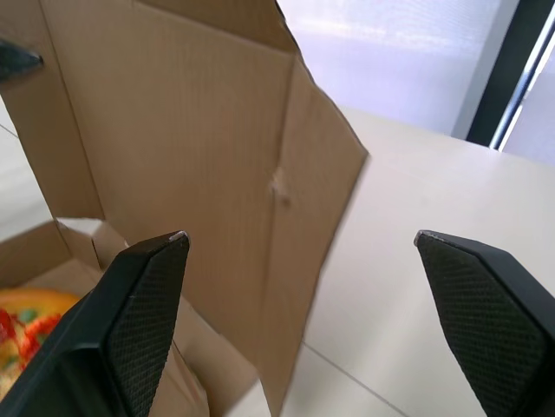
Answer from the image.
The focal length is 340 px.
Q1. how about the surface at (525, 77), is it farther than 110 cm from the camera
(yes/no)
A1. no

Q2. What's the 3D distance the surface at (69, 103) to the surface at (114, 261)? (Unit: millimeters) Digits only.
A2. 224

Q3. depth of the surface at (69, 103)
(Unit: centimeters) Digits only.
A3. 24.5

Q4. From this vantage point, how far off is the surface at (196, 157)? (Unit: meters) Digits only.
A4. 0.151

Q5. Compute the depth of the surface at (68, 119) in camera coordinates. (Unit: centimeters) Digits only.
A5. 25.1

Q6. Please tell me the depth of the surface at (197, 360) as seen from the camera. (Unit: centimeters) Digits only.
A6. 22.8

